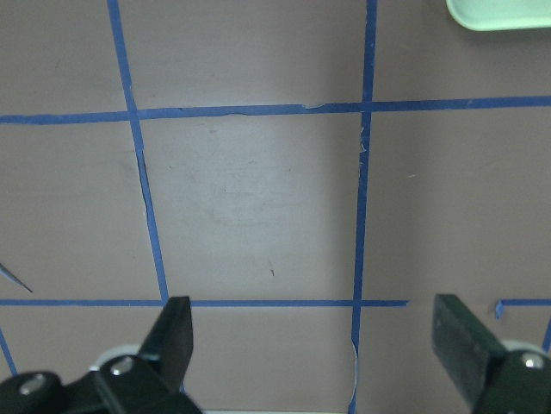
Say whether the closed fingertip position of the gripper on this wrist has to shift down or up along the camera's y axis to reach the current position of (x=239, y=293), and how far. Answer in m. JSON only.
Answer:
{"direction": "down", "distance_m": 0.069}

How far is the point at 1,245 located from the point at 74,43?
0.267 m

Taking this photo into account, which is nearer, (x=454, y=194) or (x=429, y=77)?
(x=429, y=77)

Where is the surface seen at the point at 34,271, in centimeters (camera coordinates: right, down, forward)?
(-30.9, 8.2, 50.1)

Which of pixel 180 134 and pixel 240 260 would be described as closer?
pixel 180 134

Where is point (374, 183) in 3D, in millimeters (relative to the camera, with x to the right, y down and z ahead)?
(99, -24, 432)

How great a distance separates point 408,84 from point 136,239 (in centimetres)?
34.4

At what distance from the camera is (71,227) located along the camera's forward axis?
473 millimetres

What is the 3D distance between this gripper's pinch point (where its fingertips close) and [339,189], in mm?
287

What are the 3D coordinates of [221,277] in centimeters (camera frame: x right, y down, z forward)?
(-7.4, 8.6, 48.6)

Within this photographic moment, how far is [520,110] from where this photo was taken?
396 mm

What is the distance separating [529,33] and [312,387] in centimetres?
48.4

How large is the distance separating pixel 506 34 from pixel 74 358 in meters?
0.643

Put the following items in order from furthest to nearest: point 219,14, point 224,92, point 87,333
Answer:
point 87,333, point 224,92, point 219,14

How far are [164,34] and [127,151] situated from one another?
0.418ft

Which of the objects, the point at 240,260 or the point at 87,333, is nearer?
the point at 240,260

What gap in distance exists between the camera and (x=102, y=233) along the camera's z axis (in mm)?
474

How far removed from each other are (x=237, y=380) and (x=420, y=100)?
428mm

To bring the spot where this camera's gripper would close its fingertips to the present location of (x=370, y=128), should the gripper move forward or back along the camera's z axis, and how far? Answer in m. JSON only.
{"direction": "forward", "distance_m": 0.251}

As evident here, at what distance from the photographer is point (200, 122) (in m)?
0.416

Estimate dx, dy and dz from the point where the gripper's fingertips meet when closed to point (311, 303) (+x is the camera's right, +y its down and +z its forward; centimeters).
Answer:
(2.4, 8.1, 33.7)

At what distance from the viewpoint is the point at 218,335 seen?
1.716ft

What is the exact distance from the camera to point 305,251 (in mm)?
467

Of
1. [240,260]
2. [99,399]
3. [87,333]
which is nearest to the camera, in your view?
[99,399]

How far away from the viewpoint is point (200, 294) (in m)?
0.499

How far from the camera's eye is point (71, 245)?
0.483 meters

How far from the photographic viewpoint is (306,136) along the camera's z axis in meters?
0.416
